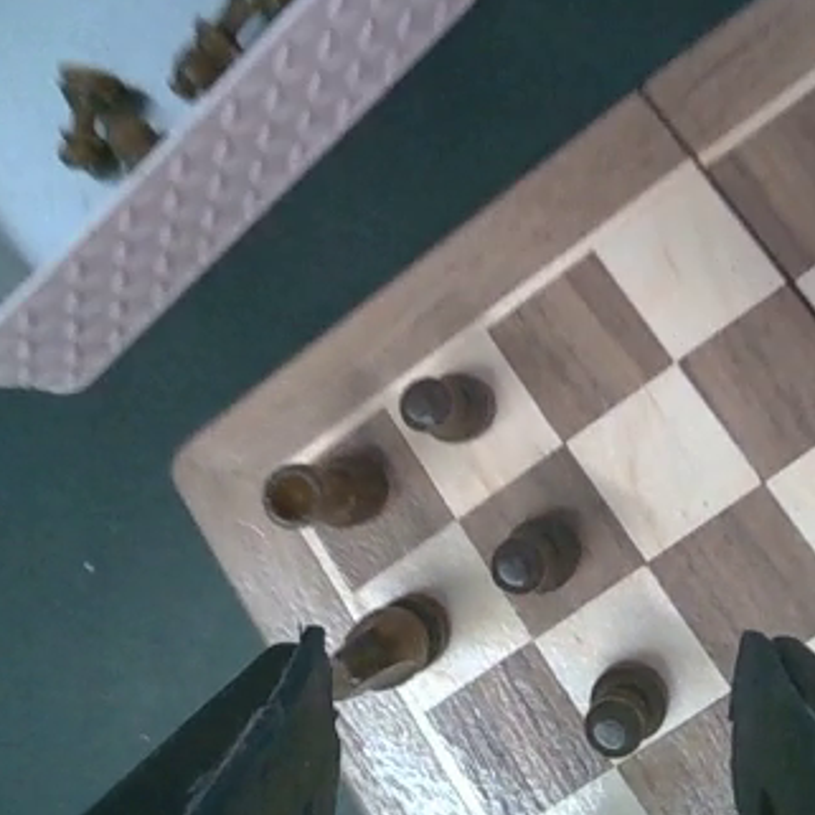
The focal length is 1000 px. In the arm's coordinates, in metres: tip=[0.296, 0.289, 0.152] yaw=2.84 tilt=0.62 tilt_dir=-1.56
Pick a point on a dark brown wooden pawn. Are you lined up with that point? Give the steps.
Dark brown wooden pawn: pixel (625, 717)
Going straight down, the gripper lands at: (652, 578)
Error right in the picture ≈ -0.003 m
Error up in the picture ≈ -0.024 m
Picture right, in the arm's axes = (cos(yaw), sin(yaw)) = (cos(2.84), sin(2.84)) = (-0.955, 0.297)
Picture up, in the arm's axes = (-sin(yaw), cos(yaw)) = (-0.297, -0.955)
Move = error right * picture right + error up * picture up = -0.003 * (-0.955, 0.297) + (-0.024) * (-0.297, -0.955) = (0.010, 0.022) m
Goal = tip + move = (0.296, 0.289) + (0.010, 0.022) = (0.306, 0.311) m
Length of the move = sqrt(0.010^2 + 0.022^2) = 0.024 m
Lined up (within 0.02 m)? 0.024 >= 0.02, so no
